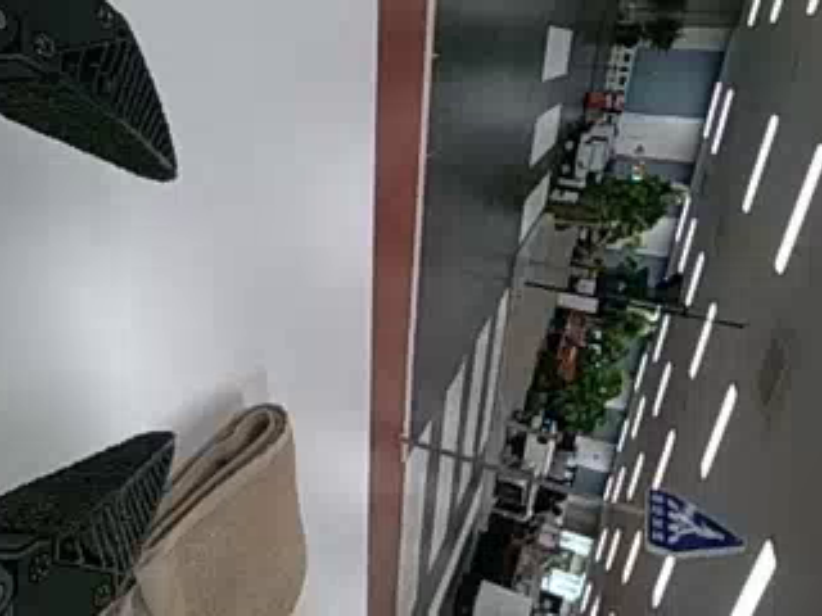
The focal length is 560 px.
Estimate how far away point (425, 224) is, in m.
3.465
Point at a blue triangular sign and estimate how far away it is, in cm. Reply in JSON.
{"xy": [687, 524], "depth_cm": 304.5}
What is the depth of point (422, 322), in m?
3.842
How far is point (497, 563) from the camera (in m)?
8.881
